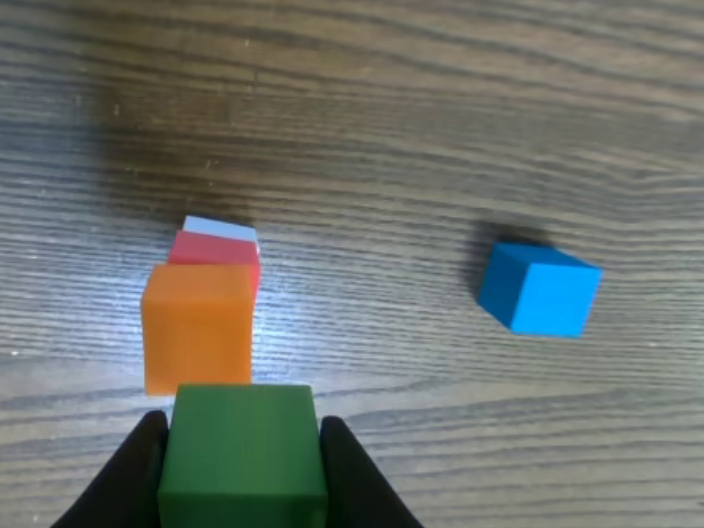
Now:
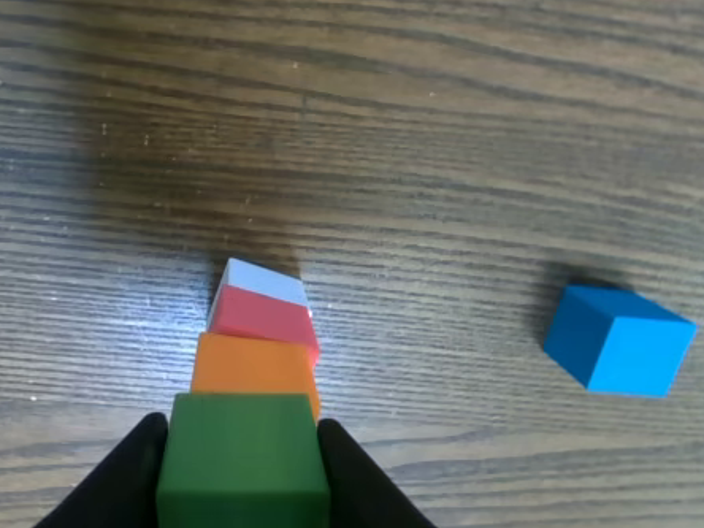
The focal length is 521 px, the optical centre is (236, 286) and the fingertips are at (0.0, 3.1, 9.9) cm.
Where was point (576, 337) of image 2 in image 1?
[503, 287]
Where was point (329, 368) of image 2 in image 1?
[285, 322]
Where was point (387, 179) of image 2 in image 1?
[331, 146]
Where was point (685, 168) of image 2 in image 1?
[592, 136]
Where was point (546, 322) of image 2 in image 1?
[479, 277]
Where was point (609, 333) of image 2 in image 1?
[526, 281]
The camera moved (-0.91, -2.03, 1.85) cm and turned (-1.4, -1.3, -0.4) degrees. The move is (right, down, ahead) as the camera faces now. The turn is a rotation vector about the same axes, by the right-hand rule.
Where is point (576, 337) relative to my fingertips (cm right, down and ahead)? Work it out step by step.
Match in image 1: (503, 287)
Lens distortion: small
Corrected for the turn = (503, 287) rotated by (1.4, 1.3, 0.4) degrees = (518, 276)
Shift in y = 276 - 337 = -61 px
Pixels from centre = 276 - 286 = -10 px
Depth = (focal length * move down - pixels from centre * move ahead) / shift = (521 * (-2.03) - (-10) * 1.85) / (-61) = (-1057.63 - (-18.5)) / (-61) = -1039.13 / (-61) = 17.0 cm
Right of the camera = (x - centre x) * depth / focal length = (576 - 236) * 17.0 / 521 = 11.1 cm
Down from the camera = (y - centre y) * depth / focal length = (337 - 286) * 17.0 / 521 = 1.7 cm
From the fingertips = (right, down, depth) - fingertips = (11.1, 1.7, 17.0) - (0.0, 3.1, 9.9) = (11.1, -1.4, 7.1) cm
Would closing now pinch that exact spot? no
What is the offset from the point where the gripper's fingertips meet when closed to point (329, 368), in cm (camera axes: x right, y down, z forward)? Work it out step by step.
Match in image 1: (285, 322)
Lens distortion: small
Corrected for the turn = (285, 322) rotated by (1.4, 1.3, 0.4) degrees = (297, 310)
Shift in y = 310 - 368 = -58 px
Pixels from centre = 310 - 286 = 24 px
Depth = (focal length * move down - pixels from centre * move ahead) / shift = (521 * (-2.03) - 24 * 1.85) / (-58) = (-1057.63 - 44.4) / (-58) = -1102.03 / (-58) = 19.0 cm
Right of the camera = (x - centre x) * depth / focal length = (329 - 236) * 19.0 / 521 = 3.4 cm
Down from the camera = (y - centre y) * depth / focal length = (368 - 286) * 19.0 / 521 = 3.0 cm
From the fingertips = (right, down, depth) - fingertips = (3.4, 3.0, 19.0) - (0.0, 3.1, 9.9) = (3.4, -0.1, 9.1) cm
Would closing now pinch that exact spot? no
